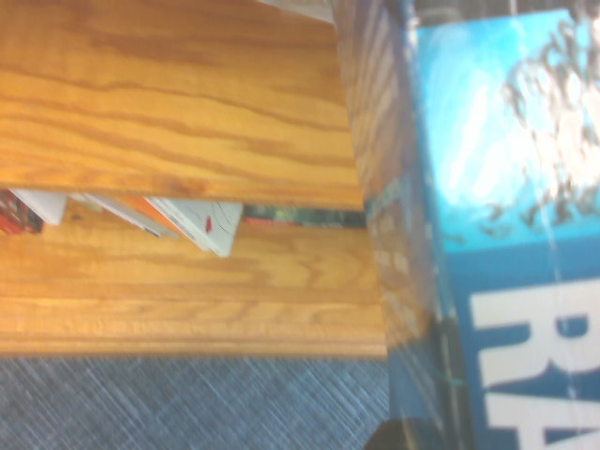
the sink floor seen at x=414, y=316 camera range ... no sink floor in this image
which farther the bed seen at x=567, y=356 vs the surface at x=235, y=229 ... bed not found
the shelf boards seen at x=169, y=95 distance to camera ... 23 in
